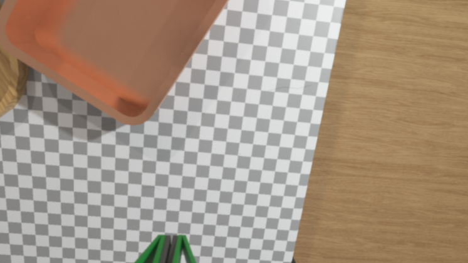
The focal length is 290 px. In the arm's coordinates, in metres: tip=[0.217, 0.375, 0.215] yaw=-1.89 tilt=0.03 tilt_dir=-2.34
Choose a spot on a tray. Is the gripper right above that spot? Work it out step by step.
Tray: at (111, 36)
Where the gripper would land: (186, 154)
Error right in the image ≈ -0.056 m
Error up in the image ≈ 0.096 m
Image right, in the arm's axes = (cos(yaw), sin(yaw)) = (cos(-1.89), sin(-1.89)) = (-0.314, -0.949)
Image up, in the arm's axes = (-sin(yaw), cos(yaw)) = (0.949, -0.314)
Move = error right * image right + error up * image up = -0.056 * (-0.314, -0.949) + 0.096 * (0.949, -0.314) = (0.109, 0.023) m
Goal = tip + move = (0.217, 0.375) + (0.109, 0.023) = (0.326, 0.398) m
Distance to move = sqrt(0.109^2 + 0.023^2) = 0.111 m
Lined up (within 0.02 m)? 0.111 >= 0.02, so no
